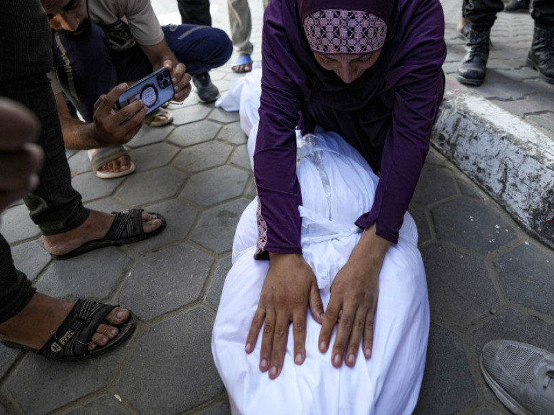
Q: What is the distance between the black sandal at (81,333) and the dark trousers at (132,63), measured point to point?
A: 0.96 metres.
Q: Looking at this photo, what's the depth of the black sandal at (81,333)?
A: 0.93 metres.
Q: how far behind the spot at pixel (492,148), depth-wise, is the dark trousers at (132,63)?
A: 0.26 metres.
Q: Taking depth into account, what's the distance between the spot at pixel (191,46) and the spot at pixel (492,148)?
A: 1.13 metres.
Q: Taking depth into account, what's the distance between the spot at pixel (365,288) and the spot at pixel (103,239)?
A: 0.73 metres.
Q: The spot at pixel (365,288) closer than the spot at pixel (191,46)? Answer yes or no.
A: Yes.
